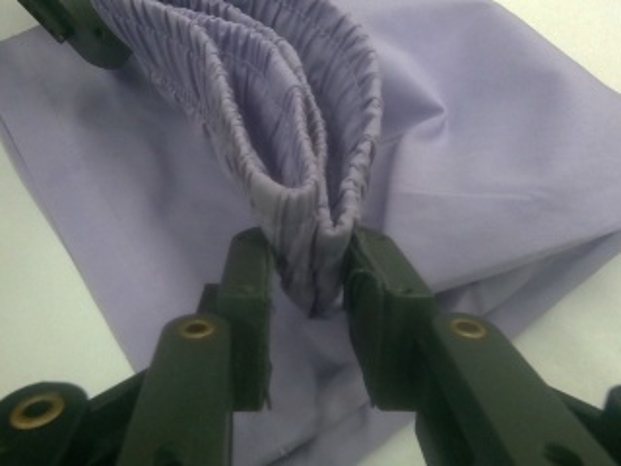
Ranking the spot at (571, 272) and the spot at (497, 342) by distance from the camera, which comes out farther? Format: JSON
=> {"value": "spot at (571, 272)"}
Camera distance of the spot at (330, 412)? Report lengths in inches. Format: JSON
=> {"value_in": 4.9}
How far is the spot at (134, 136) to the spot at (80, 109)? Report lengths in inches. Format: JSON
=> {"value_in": 1.1}
